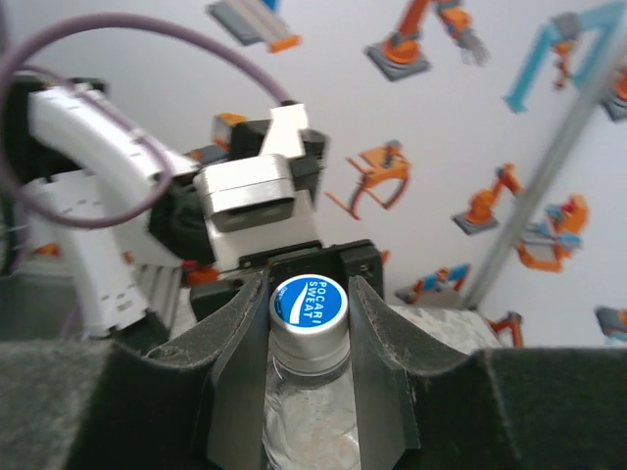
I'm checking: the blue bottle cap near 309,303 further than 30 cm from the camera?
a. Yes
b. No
b.

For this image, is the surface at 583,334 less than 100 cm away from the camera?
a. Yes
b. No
a.

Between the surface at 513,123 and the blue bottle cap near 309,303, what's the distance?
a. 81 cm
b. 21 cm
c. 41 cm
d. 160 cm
a.

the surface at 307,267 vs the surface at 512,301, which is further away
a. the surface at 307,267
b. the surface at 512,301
b.

